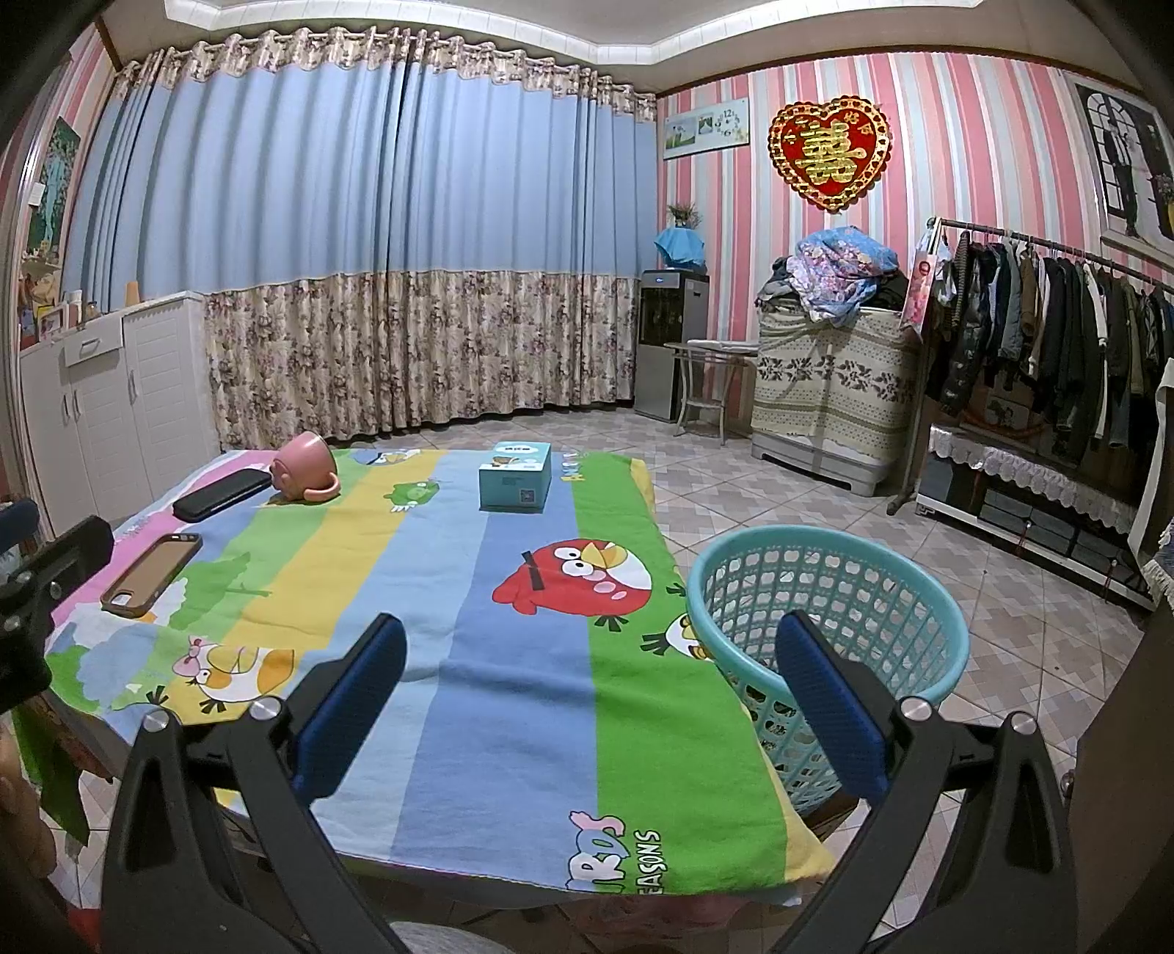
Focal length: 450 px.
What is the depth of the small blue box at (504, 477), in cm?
49.3
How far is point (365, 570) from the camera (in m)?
0.36
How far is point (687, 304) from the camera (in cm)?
277.5
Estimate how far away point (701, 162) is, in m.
2.57
